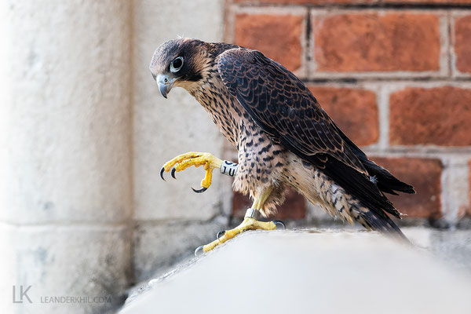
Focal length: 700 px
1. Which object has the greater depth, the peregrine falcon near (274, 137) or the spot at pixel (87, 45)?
The spot at pixel (87, 45).
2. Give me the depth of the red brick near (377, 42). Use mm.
1190 millimeters.
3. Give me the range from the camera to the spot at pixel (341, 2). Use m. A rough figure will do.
1.18 meters.
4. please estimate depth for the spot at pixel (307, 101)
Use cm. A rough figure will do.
98 centimeters.
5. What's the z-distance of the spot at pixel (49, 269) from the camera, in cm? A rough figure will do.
113 centimeters.
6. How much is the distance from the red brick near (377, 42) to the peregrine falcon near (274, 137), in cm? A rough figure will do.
34 centimeters.
